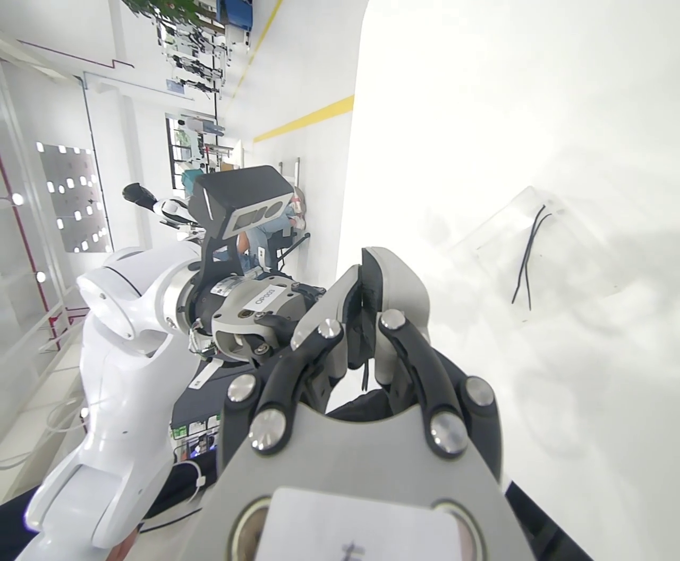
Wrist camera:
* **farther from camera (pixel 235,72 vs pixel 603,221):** pixel 235,72
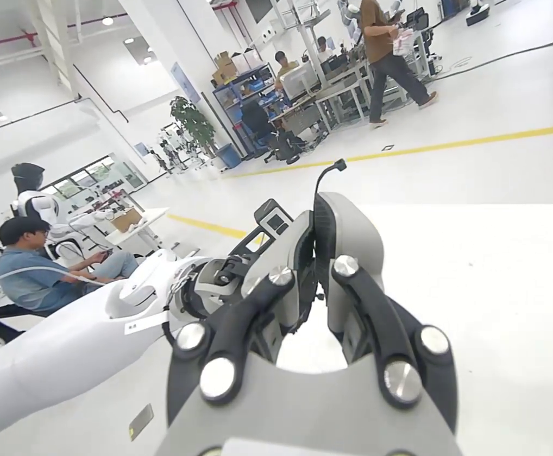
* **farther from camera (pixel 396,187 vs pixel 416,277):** pixel 396,187
